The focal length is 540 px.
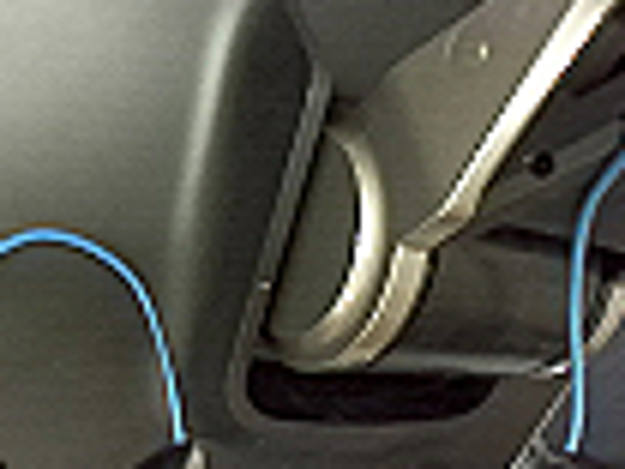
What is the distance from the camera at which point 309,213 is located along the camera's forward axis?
24.6cm

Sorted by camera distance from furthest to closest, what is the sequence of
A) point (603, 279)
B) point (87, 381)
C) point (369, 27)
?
point (369, 27) → point (603, 279) → point (87, 381)

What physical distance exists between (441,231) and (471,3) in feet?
0.758

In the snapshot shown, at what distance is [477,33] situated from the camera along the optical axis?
8.19 inches

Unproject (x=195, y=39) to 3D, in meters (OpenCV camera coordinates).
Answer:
(-0.054, -0.090, 0.249)

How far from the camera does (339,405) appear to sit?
0.317 meters

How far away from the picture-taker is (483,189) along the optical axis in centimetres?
20.9

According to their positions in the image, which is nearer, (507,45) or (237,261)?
(507,45)

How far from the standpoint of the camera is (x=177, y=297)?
0.254m

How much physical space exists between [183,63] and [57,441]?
0.184 metres

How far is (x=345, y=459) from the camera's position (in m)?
0.335

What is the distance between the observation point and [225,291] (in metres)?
0.253

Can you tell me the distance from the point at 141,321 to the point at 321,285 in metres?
0.088

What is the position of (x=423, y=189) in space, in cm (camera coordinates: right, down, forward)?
(4.2, -1.7, 21.1)

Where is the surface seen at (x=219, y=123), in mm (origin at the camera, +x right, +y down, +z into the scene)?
(-44, -53, 255)

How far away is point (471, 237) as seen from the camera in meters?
0.227

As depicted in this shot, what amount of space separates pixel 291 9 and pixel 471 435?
12.42 inches

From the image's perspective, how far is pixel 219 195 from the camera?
0.254m

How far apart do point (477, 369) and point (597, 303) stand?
6.9cm

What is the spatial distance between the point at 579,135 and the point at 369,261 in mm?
85

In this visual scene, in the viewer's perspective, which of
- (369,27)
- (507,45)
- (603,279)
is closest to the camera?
(507,45)

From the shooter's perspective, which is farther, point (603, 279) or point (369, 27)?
point (369, 27)

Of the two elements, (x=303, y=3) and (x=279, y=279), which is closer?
(x=279, y=279)
